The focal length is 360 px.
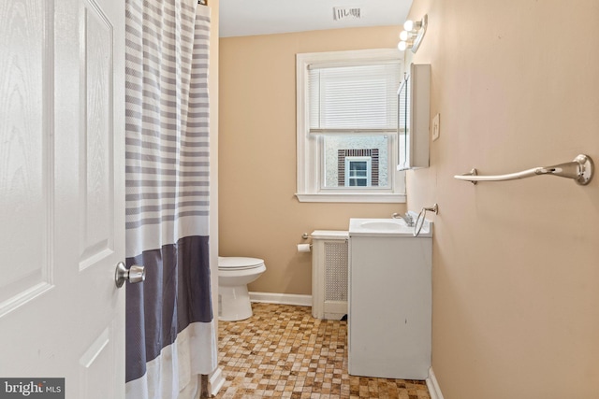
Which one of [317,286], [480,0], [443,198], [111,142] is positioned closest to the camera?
[111,142]

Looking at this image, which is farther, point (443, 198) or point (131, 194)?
point (443, 198)

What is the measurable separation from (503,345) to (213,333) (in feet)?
3.80

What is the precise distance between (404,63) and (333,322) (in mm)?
2224

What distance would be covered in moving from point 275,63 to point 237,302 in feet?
6.88

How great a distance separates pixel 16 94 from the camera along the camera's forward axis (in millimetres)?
491

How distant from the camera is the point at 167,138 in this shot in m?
1.36

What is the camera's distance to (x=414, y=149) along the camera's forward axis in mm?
2115

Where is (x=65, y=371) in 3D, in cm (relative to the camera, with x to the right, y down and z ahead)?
(-40, 30, 62)

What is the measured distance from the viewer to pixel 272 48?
3.24m

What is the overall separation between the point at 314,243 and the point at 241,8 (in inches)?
76.5

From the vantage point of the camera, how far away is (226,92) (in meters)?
3.32

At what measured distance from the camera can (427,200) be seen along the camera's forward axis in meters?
2.16

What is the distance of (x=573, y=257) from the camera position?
28.0 inches

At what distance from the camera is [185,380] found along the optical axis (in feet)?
5.05

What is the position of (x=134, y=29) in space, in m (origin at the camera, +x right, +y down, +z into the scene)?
(-0.51, -0.52, 1.11)

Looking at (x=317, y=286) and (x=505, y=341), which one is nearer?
(x=505, y=341)

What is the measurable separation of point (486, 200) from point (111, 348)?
115cm

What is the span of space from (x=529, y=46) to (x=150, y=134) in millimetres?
1141

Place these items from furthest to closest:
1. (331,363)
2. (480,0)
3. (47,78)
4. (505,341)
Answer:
(331,363)
(480,0)
(505,341)
(47,78)

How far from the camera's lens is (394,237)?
6.61ft

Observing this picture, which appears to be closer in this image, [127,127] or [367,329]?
[127,127]

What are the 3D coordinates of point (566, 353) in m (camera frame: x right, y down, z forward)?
(0.54, 0.31, 0.73)
